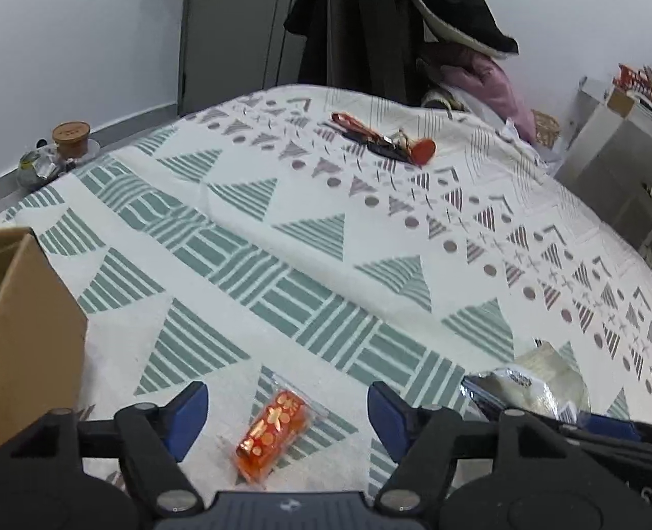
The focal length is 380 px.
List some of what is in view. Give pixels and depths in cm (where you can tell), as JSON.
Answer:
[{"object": "cardboard box", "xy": [12, 315], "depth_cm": 11.5}, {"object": "grey cabinet", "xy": [626, 162]}, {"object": "red tag", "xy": [422, 152], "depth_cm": 48.2}, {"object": "orange snack packet", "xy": [273, 430], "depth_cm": 17.6}, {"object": "cork-lidded jar", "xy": [70, 139], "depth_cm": 95.2}, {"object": "patterned cloth", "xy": [293, 244], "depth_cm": 31.4}]

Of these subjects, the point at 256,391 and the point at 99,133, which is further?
the point at 99,133

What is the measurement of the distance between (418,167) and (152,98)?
1.30 metres

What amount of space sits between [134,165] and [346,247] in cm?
24.2

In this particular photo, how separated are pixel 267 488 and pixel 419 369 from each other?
12.7cm

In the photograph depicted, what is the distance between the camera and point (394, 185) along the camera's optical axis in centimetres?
42.2

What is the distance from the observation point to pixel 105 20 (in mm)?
938

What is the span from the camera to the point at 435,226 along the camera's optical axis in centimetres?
37.9

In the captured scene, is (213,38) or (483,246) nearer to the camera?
(483,246)

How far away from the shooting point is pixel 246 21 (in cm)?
112.5

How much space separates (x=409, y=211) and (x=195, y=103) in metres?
1.37

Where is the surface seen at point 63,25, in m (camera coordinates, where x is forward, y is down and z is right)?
(0.810, -0.795, -0.796)

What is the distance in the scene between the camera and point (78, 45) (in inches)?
35.67

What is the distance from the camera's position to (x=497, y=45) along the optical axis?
60.0cm

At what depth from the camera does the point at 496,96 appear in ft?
2.13

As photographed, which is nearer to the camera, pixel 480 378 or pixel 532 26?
pixel 480 378

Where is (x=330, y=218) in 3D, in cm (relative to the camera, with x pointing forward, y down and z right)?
(35.1, -4.3, 0.4)

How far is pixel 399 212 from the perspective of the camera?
38.2cm
